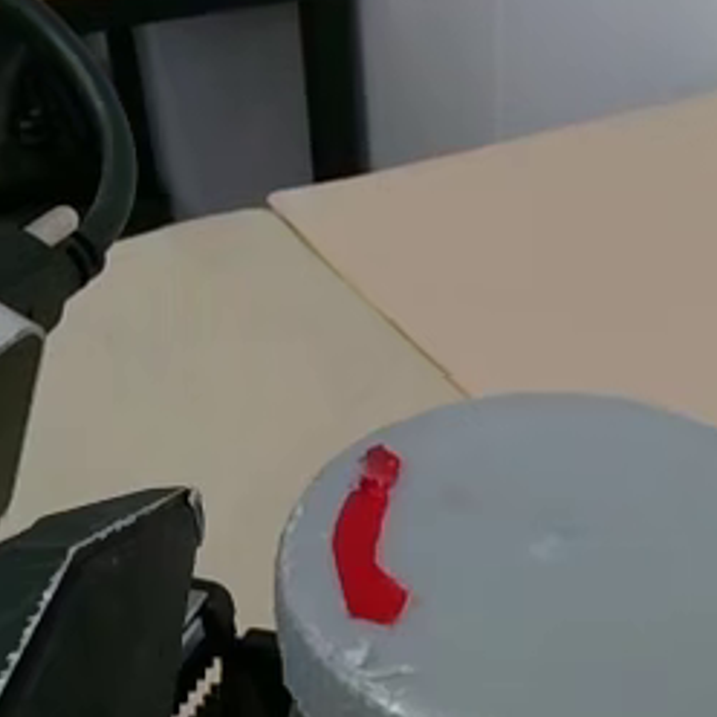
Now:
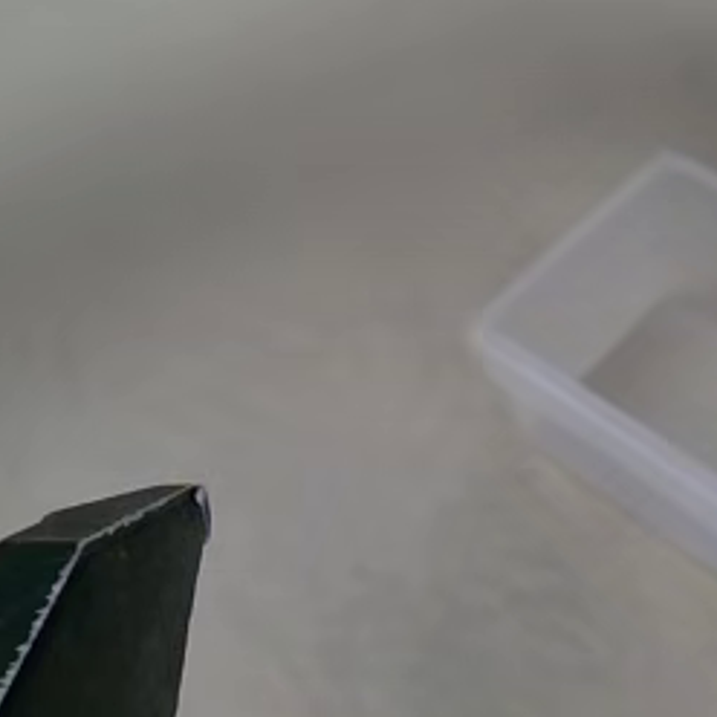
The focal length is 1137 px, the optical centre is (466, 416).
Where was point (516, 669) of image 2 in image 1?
out of view
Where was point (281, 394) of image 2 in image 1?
out of view
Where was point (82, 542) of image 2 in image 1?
on the gripper
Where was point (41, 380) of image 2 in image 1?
out of view
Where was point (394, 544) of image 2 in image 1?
out of view
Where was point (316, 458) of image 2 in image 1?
out of view
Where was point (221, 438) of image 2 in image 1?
out of view
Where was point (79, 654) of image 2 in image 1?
on the gripper
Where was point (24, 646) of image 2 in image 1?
on the gripper
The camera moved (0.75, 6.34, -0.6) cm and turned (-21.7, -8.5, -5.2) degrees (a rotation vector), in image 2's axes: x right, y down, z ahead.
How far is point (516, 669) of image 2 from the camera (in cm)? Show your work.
Same point in image 1: out of view, so can't triangulate
Estimated depth ~ 27.2 cm
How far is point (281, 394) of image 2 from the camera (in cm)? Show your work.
Same point in image 1: out of view, so can't triangulate
Estimated depth ~ 31.9 cm
